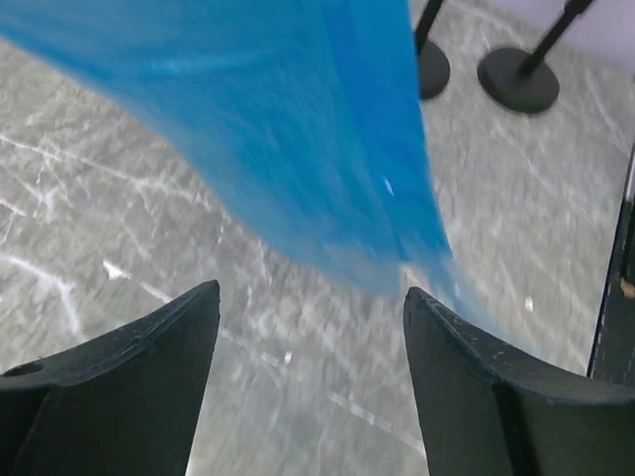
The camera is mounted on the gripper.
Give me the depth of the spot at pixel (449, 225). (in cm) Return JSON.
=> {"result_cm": 44.5}
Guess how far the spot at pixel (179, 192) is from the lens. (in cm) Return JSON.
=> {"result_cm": 40.8}
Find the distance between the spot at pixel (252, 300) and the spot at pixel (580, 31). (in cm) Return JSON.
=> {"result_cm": 62.8}
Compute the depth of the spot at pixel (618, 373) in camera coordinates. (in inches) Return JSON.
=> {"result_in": 16.0}
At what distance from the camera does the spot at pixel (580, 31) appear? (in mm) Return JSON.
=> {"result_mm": 632}
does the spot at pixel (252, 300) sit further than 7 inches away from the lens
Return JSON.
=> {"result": true}
